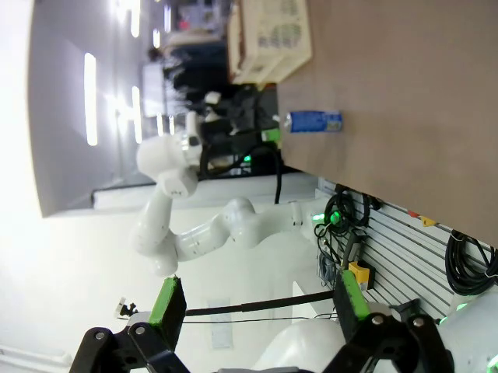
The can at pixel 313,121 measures 4.8 cm across.
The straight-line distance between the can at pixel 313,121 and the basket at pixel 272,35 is 29.8 cm.
